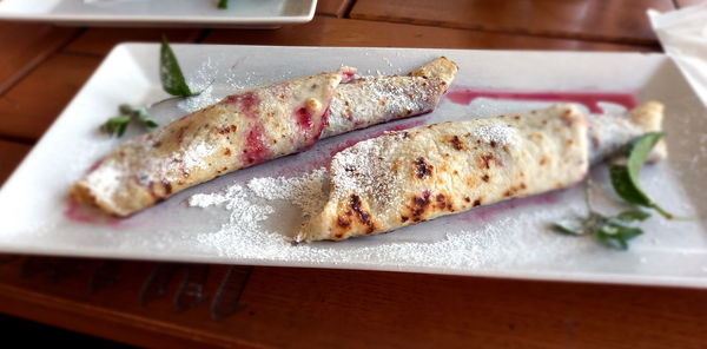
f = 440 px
[INFO] the mint sprig at (x=625, y=190) camera depth: 0.165 m
[INFO] the rolled crepe at (x=255, y=132) tip-to-tip length: 0.185 m
[INFO] the mint sprig at (x=625, y=190) grasp width: 0.047 m
[INFO] direct distance the rolled crepe at (x=255, y=132)–the mint sprig at (x=625, y=190): 0.153 m
